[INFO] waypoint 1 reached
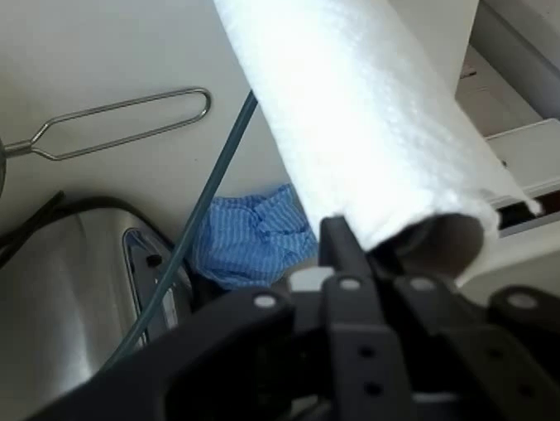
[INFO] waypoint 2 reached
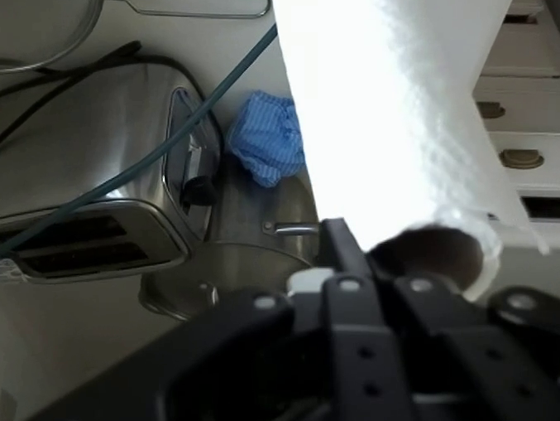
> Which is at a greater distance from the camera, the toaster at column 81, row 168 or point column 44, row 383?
point column 44, row 383
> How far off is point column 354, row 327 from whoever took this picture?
10.7cm
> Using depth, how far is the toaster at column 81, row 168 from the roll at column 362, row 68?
44.7cm
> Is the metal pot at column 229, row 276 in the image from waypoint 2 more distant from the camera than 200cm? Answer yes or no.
no
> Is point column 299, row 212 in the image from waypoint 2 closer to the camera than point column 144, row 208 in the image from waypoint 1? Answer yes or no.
no
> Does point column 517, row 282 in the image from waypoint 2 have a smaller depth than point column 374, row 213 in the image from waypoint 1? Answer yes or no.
no
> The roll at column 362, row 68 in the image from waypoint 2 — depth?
17.6cm
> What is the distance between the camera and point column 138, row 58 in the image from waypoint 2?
61.8cm
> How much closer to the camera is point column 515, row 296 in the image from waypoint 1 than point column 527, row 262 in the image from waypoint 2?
89.8cm
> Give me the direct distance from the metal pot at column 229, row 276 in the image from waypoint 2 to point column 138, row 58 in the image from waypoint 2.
28.3cm
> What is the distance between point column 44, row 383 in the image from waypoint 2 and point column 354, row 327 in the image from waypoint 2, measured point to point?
112.7cm
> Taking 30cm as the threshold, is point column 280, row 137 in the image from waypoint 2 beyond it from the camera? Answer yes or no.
yes
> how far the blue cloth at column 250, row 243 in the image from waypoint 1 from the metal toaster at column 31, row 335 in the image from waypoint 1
21.0cm
